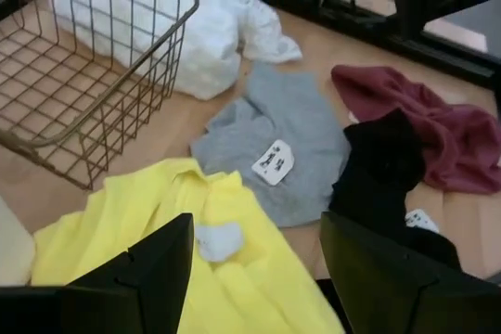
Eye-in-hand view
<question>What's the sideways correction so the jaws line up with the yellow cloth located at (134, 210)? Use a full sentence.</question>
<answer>To be in line with the yellow cloth located at (134, 210), the fingertips should slide 9.0cm left.</answer>
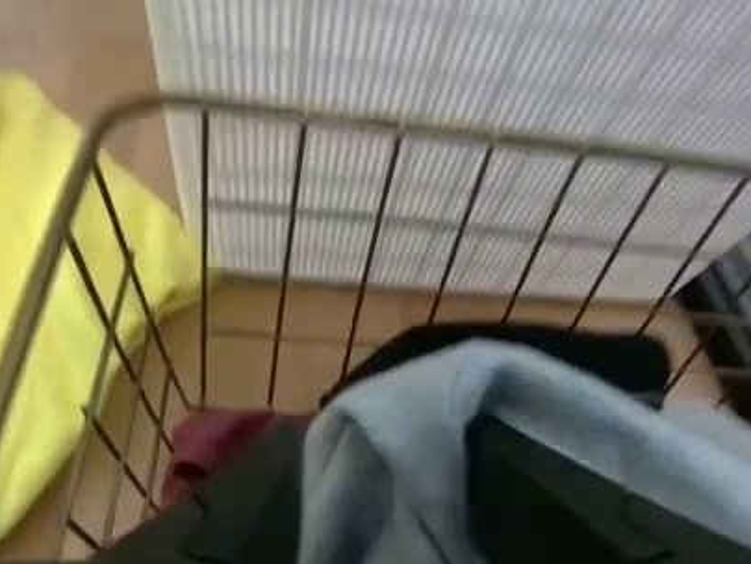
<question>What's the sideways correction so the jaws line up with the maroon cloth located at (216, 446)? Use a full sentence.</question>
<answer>To be in line with the maroon cloth located at (216, 446), the fingertips should slide 4.8cm left.</answer>
